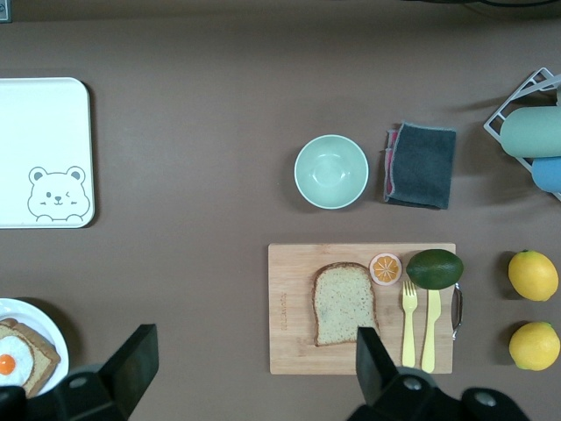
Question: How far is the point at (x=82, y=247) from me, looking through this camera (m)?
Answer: About 0.624 metres

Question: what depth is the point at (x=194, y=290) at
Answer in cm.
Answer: About 62.2 centimetres

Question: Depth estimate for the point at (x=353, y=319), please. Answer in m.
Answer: About 0.602 metres

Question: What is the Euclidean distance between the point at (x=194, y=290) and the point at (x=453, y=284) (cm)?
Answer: About 44.5 centimetres

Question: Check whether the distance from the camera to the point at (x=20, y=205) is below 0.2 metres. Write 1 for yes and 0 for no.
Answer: 0

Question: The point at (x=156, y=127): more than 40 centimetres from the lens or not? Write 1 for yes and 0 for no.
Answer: 1

